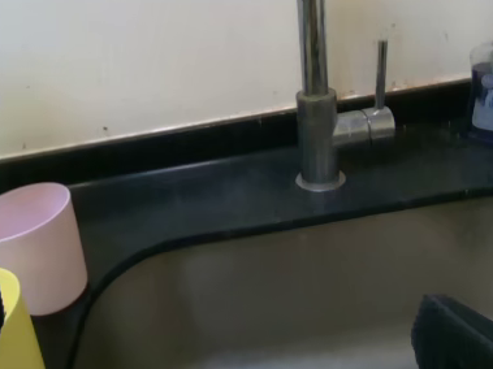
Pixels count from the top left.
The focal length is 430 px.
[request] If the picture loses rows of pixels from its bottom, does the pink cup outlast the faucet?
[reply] No.
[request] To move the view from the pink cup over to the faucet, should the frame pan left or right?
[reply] Right.
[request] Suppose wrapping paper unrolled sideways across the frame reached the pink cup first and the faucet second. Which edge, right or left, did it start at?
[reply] Left.
